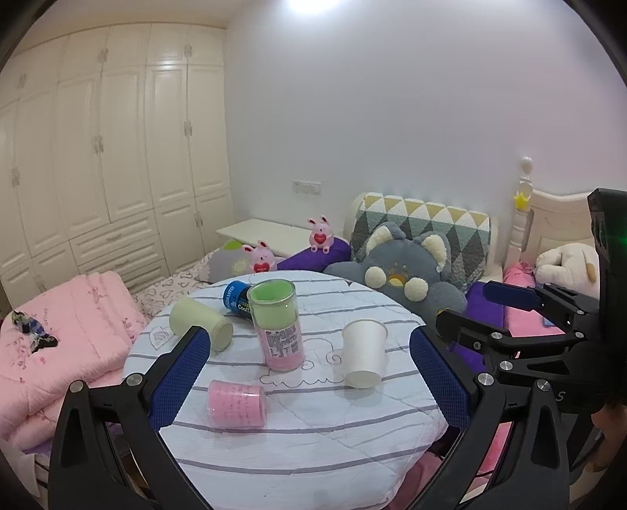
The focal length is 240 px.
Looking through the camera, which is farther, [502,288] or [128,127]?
[128,127]

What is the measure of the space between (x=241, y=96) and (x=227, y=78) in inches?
13.35

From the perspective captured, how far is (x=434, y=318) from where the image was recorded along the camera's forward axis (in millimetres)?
760

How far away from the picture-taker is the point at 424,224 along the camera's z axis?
96.3cm

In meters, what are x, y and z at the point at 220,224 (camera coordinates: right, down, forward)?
(-0.827, -0.318, 2.165)

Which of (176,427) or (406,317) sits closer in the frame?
(176,427)

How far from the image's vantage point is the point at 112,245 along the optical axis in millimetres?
1402

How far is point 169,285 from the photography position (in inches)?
54.61

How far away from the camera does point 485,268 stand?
2.597 ft

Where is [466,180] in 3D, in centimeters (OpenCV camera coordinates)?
(74.1, -36.5, 91.1)

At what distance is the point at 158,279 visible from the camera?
177.2cm

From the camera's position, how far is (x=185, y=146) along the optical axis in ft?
5.51

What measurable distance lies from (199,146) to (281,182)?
85.0 cm

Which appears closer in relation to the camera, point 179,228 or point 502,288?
point 502,288

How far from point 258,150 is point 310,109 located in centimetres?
59.9

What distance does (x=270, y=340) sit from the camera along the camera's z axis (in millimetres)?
314

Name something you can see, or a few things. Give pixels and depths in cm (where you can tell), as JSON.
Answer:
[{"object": "striped cloth", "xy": [298, 439], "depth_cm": 23.0}, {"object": "blue can", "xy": [235, 300], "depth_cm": 44.6}, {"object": "cream cup", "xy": [200, 324]}, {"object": "white paper cup", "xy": [363, 353], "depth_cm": 30.0}, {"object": "pink cup", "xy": [237, 404], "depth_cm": 23.7}]

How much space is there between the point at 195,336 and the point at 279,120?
5.702ft
